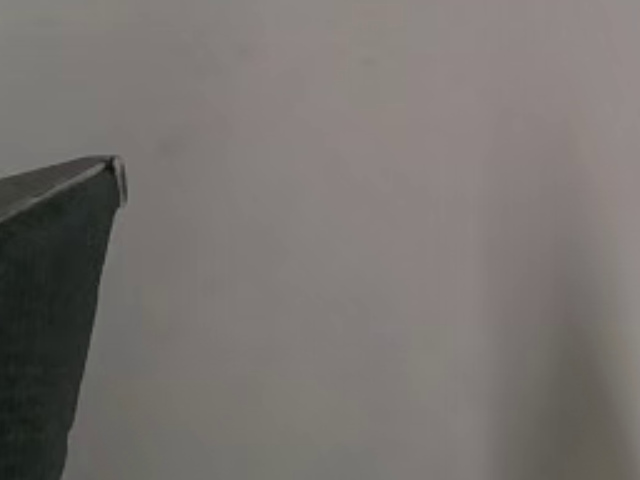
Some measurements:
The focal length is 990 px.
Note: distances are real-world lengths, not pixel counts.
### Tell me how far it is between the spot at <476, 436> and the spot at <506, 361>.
11 millimeters

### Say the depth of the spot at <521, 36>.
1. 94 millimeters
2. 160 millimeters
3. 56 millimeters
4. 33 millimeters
2

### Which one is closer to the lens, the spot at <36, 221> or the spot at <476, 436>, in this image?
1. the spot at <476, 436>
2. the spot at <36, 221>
2

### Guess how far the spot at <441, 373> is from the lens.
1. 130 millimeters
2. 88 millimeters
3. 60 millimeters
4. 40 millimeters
1

